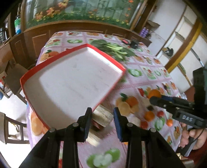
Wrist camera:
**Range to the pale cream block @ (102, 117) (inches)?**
4.1 in

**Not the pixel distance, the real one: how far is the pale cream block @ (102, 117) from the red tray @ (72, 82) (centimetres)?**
14.5 cm

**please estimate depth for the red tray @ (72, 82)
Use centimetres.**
20.8 cm

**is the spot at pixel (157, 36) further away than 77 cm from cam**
yes

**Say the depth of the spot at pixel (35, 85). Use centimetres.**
16.1 cm

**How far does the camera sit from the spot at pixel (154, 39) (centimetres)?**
123.3 cm

